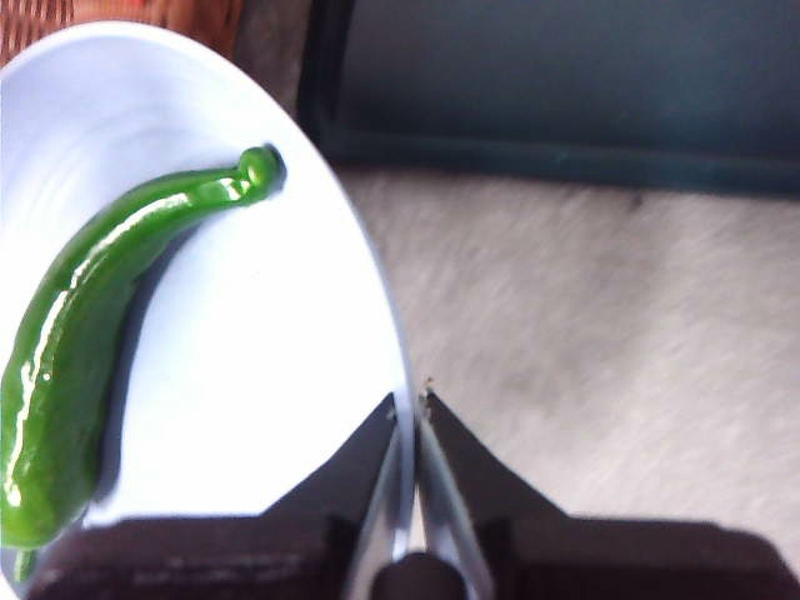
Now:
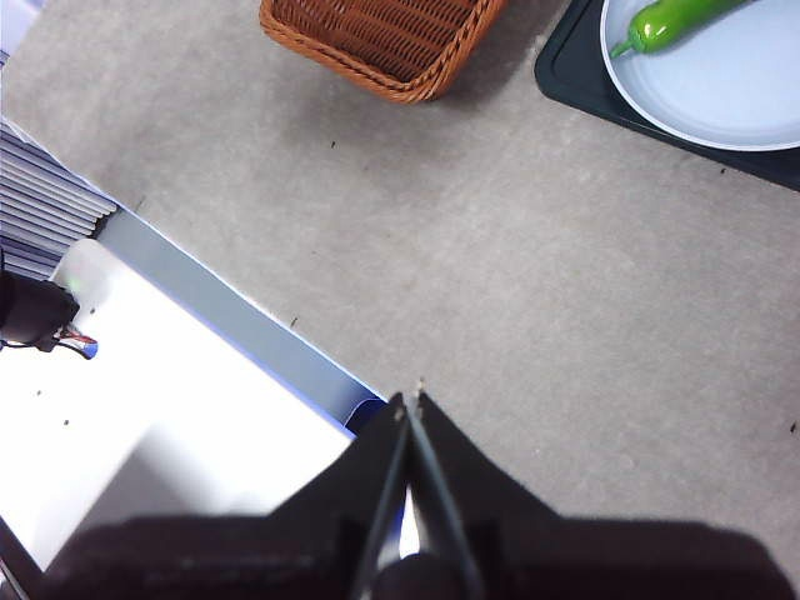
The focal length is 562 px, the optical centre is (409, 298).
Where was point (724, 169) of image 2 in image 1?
[634, 200]
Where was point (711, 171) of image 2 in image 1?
[614, 211]
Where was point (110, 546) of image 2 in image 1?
on the gripper
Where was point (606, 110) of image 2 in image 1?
[416, 161]
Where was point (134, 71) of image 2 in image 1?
out of view
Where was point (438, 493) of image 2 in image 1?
on the gripper
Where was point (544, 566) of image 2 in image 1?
on the gripper
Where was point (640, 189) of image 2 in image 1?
[513, 276]
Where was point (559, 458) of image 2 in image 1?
out of view
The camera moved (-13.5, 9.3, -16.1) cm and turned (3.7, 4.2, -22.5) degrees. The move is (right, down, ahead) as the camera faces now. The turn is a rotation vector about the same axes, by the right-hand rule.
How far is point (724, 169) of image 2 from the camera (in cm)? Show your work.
Match in image 1: (634, 200)
Lens distortion: small
With the camera's turn undone = (634, 200) rotated by (-3.7, -4.2, 22.5) degrees = (600, 321)
Shift in y = 321 − 169 = 152 px
Pixels from centre = 321 − 298 = 23 px
Depth = (focal length × move down − pixels from centre × move ahead) / shift = (562 × 9.3 − 23 × (-16.1)) / 152 = (5226.6 − (-370.3)) / 152 = 5596.9 / 152 = 36.8 cm
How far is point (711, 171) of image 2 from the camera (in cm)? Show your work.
Match in image 1: (614, 211)
Lens distortion: small
With the camera's turn undone = (614, 211) rotated by (-3.7, -4.2, 22.5) degrees = (579, 323)
Shift in y = 323 − 171 = 152 px
Pixels from centre = 323 − 298 = 25 px
Depth = (focal length × move down − pixels from centre × move ahead) / shift = (562 × 9.3 − 25 × (-16.1)) / 152 = (5226.6 − (-402.5)) / 152 = 5629.1 / 152 = 37.0 cm
